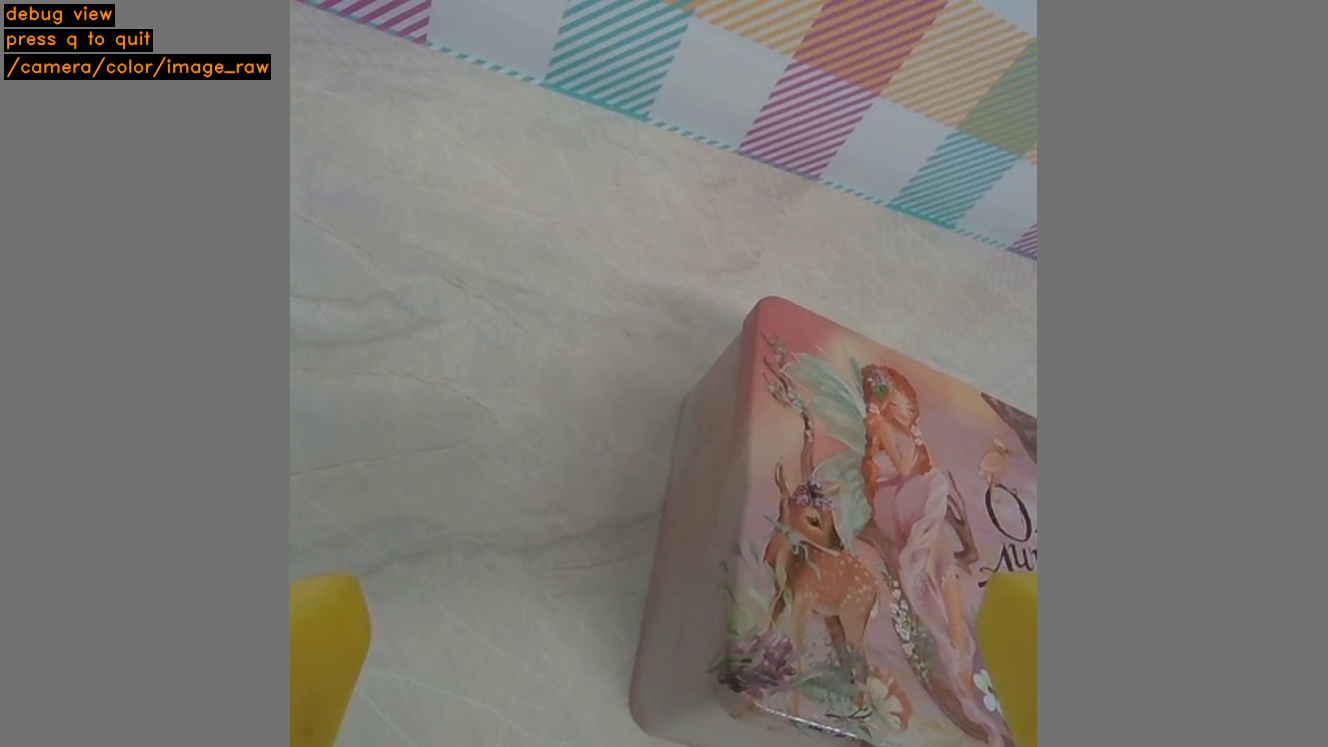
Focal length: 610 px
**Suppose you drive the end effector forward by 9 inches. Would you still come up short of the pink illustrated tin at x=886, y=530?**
No.

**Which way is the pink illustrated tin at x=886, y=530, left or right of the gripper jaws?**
right

